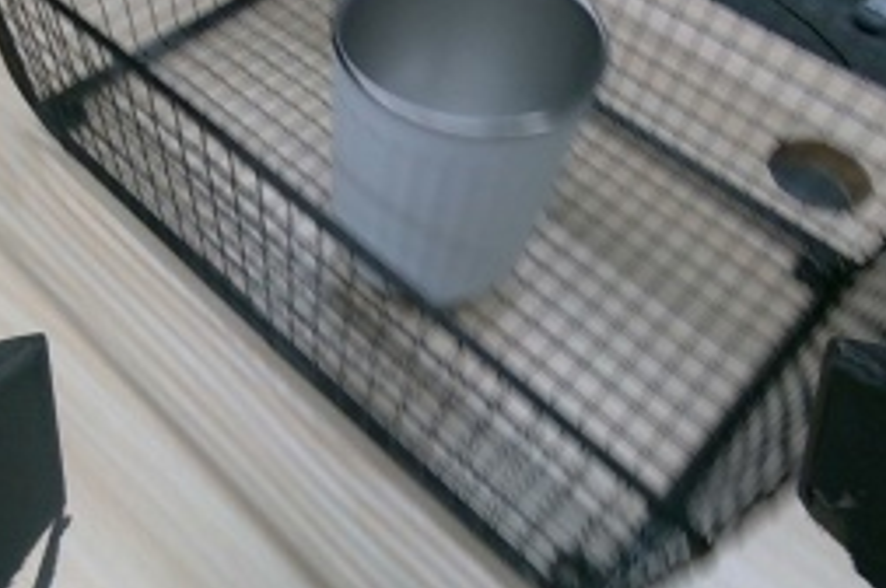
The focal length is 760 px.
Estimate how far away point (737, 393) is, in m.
0.293
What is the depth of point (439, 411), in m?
0.284
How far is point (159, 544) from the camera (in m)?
0.258
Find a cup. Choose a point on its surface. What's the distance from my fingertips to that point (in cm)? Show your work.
Where the fingertips would meet: pixel (419, 351), depth ≈ 11.2 cm
Cup: pixel (471, 40), depth ≈ 27.0 cm
Forward = object depth − fingertip depth = 27.0 − 11.2 = 15.8 cm
Right of the fingertips ≈ 3.1 cm
Down from the fingertips ≈ -10.1 cm
Total distance = √(forward² + right² + down²) = √(15.8² + 3.1² + (-10.1)²) = 19.0 cm
